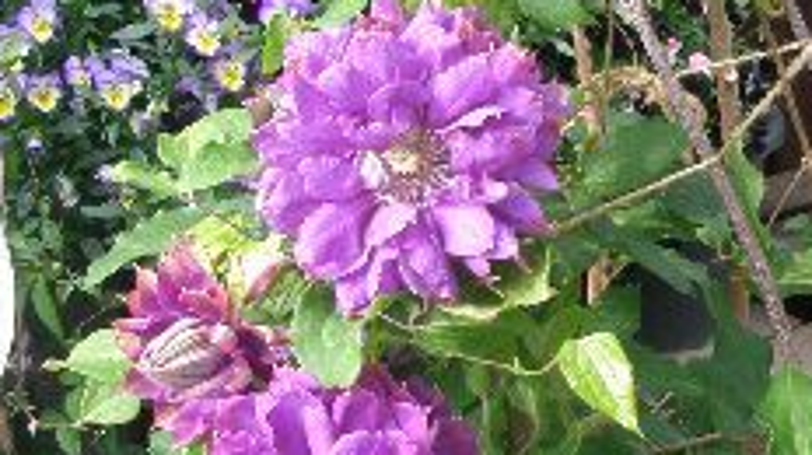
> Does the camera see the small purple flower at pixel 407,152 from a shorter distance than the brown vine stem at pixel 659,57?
Yes.
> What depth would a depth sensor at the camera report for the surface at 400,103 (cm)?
~116.3 cm.
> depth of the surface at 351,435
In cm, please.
~119.4 cm.
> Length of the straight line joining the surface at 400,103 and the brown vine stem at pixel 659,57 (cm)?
~21.1 cm.
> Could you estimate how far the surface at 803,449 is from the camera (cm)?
~131.8 cm.
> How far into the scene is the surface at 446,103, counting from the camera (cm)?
~116.7 cm.
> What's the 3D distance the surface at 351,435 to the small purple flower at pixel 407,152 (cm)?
~12.6 cm.
